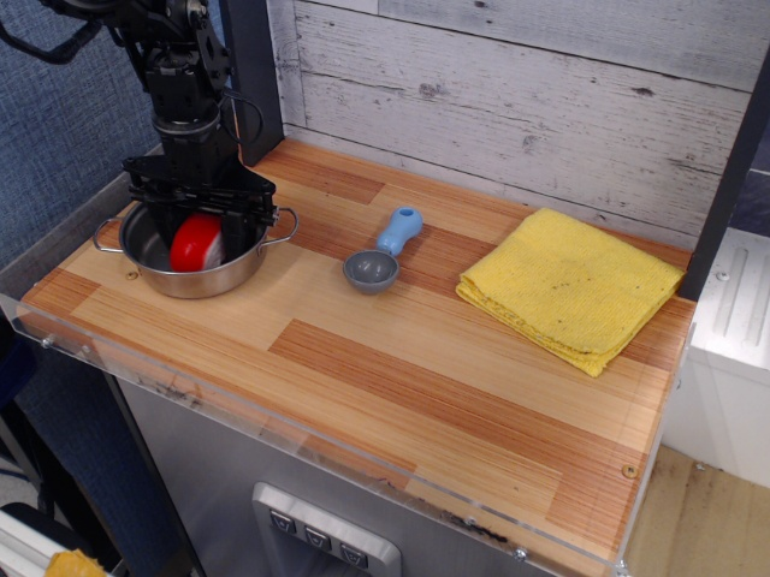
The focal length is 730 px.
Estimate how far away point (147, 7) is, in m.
0.34
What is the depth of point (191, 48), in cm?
42.1
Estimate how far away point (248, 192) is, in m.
0.46
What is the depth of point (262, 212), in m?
0.47
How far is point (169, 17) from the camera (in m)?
0.35
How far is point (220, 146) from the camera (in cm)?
46.0
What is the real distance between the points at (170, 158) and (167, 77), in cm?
5.8
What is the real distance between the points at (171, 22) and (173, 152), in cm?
10.6
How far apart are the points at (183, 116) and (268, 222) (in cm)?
8.8
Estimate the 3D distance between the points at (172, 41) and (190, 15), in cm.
1.8
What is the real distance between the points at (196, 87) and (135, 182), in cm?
10.4
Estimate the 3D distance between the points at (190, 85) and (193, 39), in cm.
3.0
